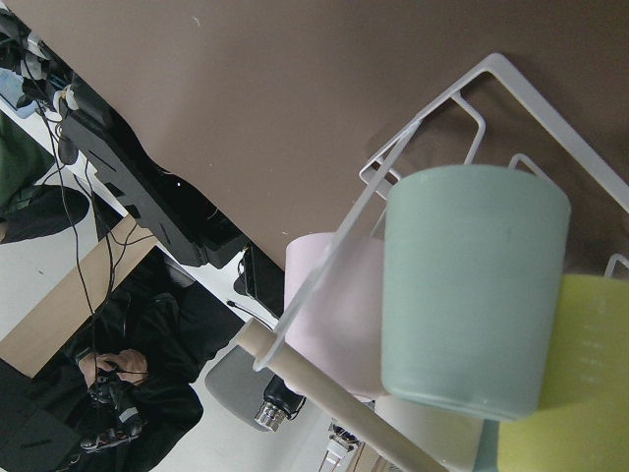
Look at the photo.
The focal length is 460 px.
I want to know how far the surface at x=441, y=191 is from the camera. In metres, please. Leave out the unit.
0.174
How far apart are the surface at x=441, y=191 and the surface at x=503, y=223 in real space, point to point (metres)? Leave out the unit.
0.025
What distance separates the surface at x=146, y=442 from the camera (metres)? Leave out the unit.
1.340
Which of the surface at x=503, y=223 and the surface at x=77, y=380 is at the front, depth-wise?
surface at x=503, y=223
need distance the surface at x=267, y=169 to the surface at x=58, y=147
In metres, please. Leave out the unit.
0.560
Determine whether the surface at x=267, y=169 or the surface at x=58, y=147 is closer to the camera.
surface at x=267, y=169
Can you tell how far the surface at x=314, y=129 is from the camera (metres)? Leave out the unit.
0.343
